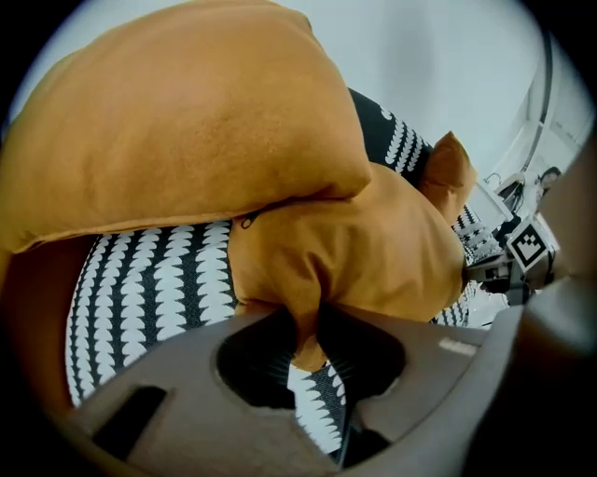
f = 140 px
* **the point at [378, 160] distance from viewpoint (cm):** 35.8
